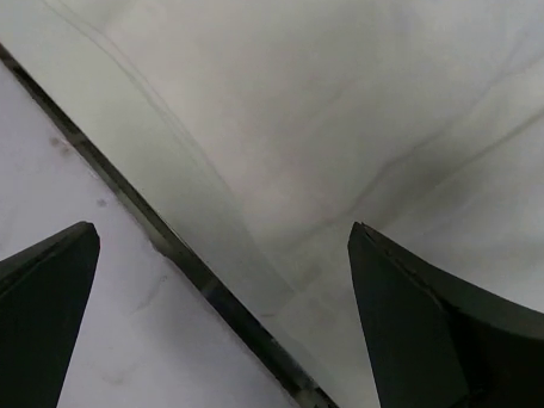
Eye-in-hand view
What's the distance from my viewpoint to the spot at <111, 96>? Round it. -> 19 centimetres
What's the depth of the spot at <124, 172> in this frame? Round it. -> 21 centimetres
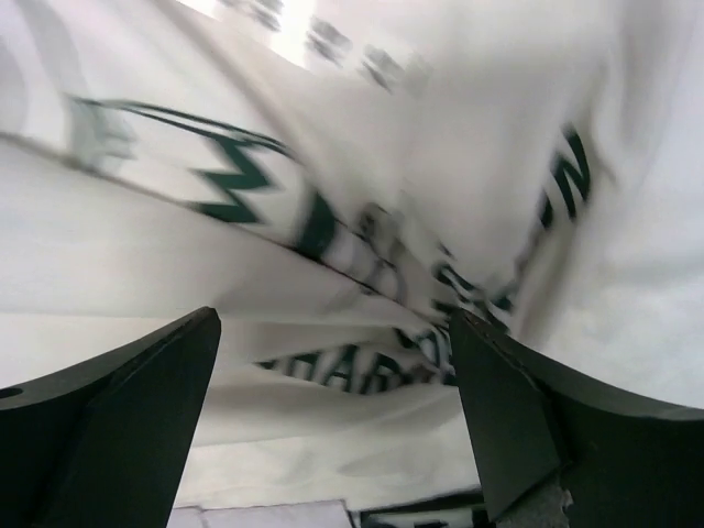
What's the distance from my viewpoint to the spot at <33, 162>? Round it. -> 15 centimetres
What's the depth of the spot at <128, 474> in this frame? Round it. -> 9 centimetres
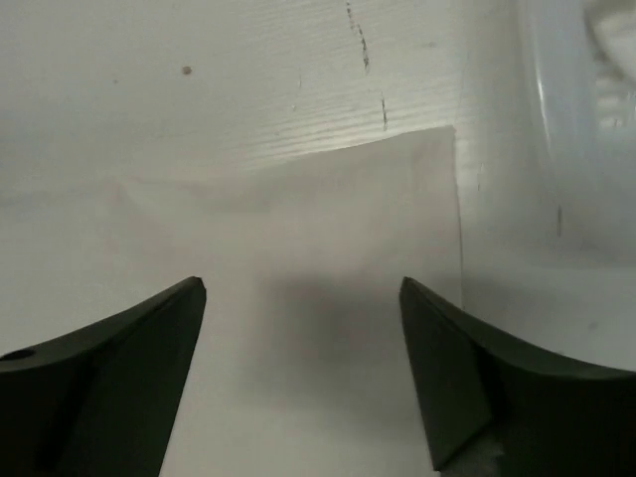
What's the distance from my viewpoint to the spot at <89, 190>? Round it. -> 27 centimetres
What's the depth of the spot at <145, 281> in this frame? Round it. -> 27 centimetres
